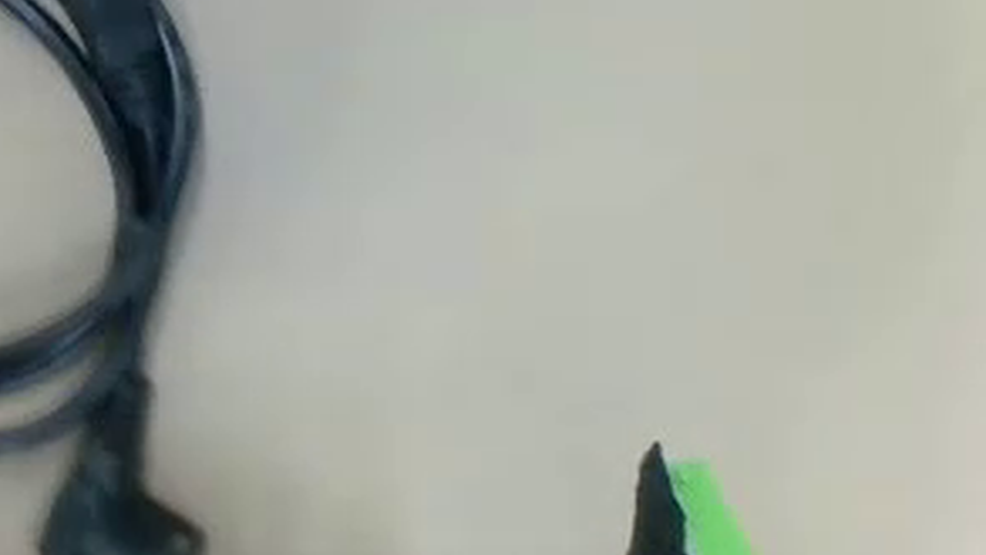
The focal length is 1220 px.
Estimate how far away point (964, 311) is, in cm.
28.3
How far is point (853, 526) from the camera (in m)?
0.30
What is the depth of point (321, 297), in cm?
30.5
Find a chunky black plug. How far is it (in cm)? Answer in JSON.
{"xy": [122, 553], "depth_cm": 29.3}
